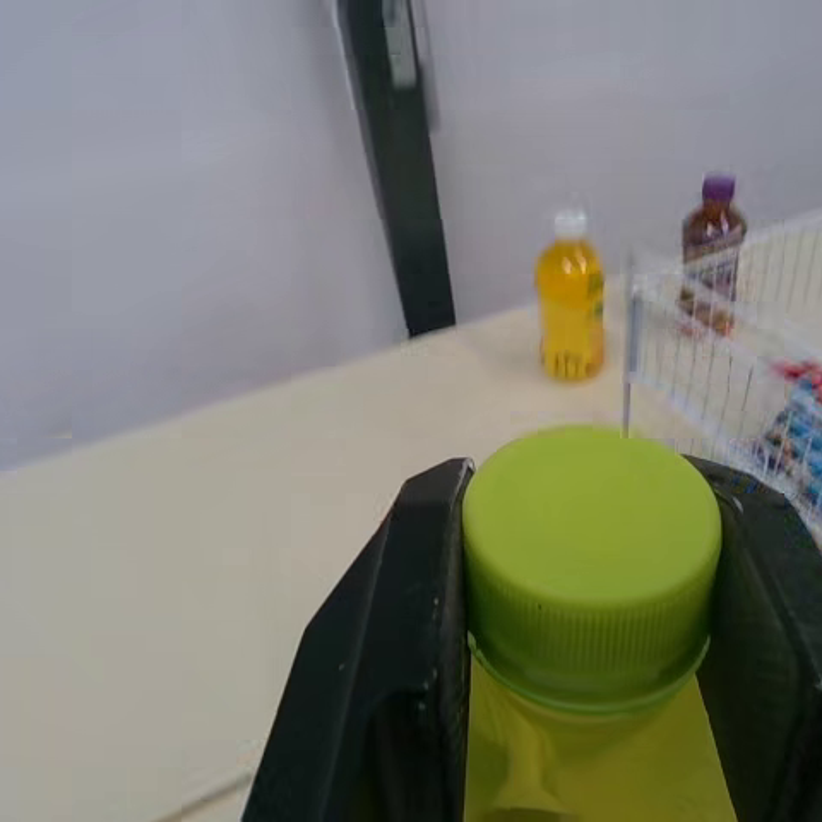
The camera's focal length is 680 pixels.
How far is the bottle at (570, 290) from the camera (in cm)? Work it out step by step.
True size ≈ 15.8 cm
Opposite edges: (570, 209), (570, 381)
Size in the image = 381 - 209 = 172 px
Depth = focal length · true size / size in the image = 680 · 15.8 / 172 = 62.5 cm
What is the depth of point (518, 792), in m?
0.086
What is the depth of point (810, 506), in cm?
36.6
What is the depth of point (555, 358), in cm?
63.6
